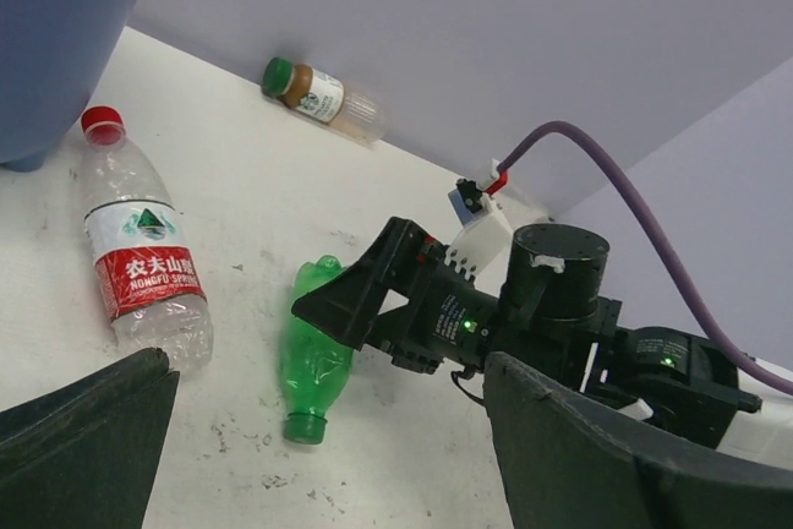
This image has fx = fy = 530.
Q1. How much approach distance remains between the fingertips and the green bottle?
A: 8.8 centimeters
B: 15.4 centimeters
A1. B

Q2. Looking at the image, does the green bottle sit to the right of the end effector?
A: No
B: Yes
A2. A

